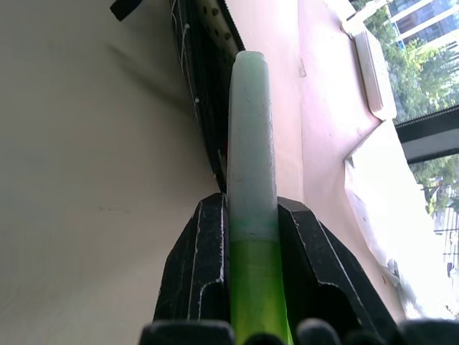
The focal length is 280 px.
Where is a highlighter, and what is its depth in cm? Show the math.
Position in the image: (250, 159)
Opposite edges: (227, 201), (276, 197)
Size in the image = sqrt((276 - 227)^2 + (201 - 197)^2) = 49 px
Real size: about 1.6 cm
Depth = focal length * real size / size in the image = 280 * 1.6 / 49 = 9.1 cm
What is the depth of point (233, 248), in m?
0.084
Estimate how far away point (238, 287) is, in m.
0.080
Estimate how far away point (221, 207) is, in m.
0.087
